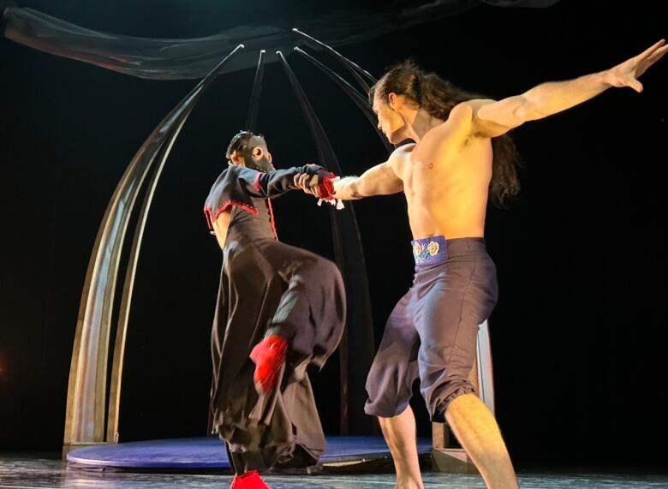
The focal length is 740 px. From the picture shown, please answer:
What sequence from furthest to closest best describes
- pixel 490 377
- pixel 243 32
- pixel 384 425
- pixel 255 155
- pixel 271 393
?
pixel 243 32
pixel 490 377
pixel 255 155
pixel 271 393
pixel 384 425

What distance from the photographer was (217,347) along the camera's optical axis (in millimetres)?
2688

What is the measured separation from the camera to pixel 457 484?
3.22 metres

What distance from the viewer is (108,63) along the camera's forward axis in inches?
204

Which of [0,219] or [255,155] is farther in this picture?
[0,219]

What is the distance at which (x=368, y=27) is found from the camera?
5090 mm

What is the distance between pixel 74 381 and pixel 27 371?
148 cm

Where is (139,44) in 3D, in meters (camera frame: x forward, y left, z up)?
(5.16, 1.36, 1.39)

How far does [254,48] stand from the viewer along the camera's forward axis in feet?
17.5

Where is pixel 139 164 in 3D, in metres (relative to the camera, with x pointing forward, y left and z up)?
(5.02, 1.32, 0.54)

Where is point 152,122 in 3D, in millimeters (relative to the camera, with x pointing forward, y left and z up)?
(6012, 1478, 995)

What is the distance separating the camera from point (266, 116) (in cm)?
610

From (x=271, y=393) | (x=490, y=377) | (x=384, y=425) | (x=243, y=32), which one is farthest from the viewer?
(x=243, y=32)

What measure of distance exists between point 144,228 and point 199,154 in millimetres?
818

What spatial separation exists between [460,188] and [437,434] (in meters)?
2.35

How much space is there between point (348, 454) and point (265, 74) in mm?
3560

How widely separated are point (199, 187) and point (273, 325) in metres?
3.64

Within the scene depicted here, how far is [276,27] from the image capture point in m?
5.29

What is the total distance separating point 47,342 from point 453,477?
3.76 m

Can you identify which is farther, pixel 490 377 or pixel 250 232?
pixel 490 377

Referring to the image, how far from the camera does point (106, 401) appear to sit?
6.16 m

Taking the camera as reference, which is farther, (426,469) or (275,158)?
(275,158)

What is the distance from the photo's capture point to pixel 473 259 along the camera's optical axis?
6.51ft
